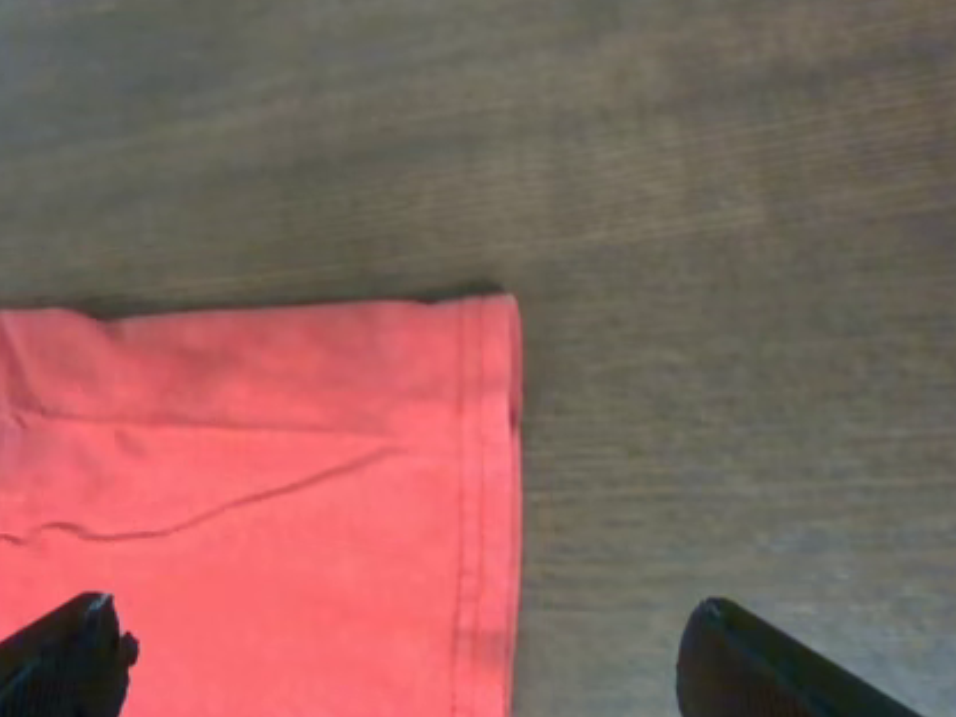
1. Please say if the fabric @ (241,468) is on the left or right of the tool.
left
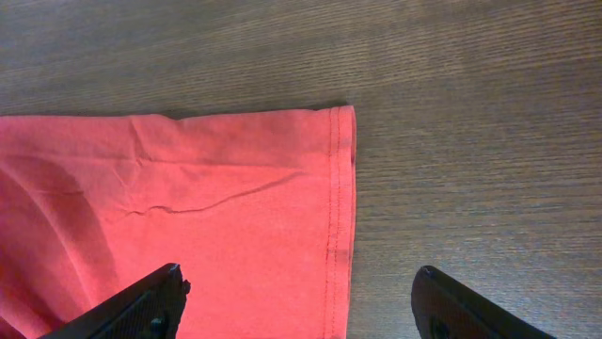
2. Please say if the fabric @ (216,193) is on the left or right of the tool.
left
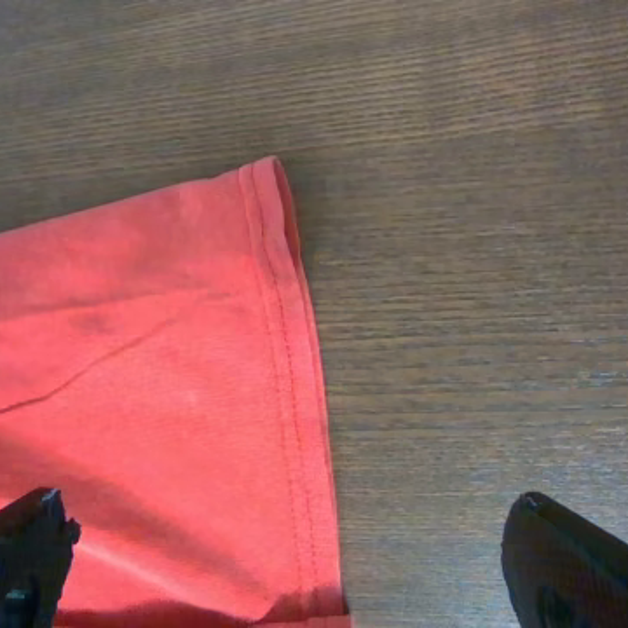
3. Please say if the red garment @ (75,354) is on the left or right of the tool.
left
